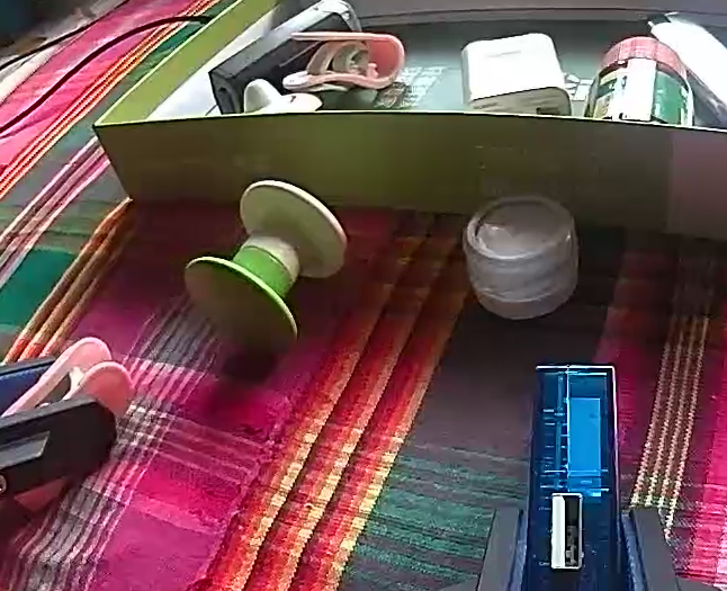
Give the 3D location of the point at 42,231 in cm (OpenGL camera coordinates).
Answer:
(-14.2, 2.9, -27.9)

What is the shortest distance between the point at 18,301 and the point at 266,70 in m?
0.129

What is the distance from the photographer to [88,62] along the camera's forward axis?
1.443 ft

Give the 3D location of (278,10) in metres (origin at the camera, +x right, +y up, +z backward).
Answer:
(-0.049, 0.140, -0.326)

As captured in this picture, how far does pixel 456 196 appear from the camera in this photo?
0.632 feet

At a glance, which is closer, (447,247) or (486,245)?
(486,245)

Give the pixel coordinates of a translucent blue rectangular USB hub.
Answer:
[572, 501]

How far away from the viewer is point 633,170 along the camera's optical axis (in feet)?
0.523

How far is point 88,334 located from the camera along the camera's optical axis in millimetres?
216

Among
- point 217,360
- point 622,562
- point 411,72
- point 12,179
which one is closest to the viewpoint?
point 622,562

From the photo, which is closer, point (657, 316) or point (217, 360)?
point (657, 316)

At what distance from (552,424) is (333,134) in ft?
0.361

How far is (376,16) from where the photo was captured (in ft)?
1.056

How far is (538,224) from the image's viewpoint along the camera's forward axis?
16.0cm

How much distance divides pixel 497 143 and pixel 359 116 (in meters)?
0.039

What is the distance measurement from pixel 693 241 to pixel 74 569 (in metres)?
0.179

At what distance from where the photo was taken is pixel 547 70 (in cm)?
20.4

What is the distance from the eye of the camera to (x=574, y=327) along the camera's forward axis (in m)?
0.158
